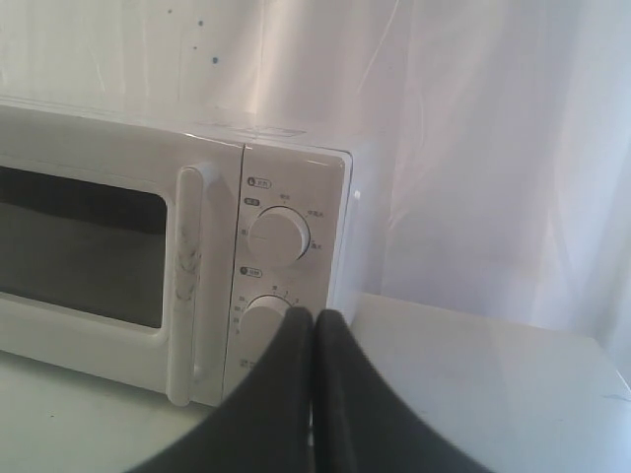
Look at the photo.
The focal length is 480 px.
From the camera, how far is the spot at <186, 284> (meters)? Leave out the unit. 0.376
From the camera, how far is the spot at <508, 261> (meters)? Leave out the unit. 0.802
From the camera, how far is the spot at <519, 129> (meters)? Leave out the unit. 0.753
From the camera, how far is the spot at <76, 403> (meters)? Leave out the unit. 0.449
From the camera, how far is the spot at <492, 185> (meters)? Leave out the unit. 0.781
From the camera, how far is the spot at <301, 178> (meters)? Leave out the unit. 0.367
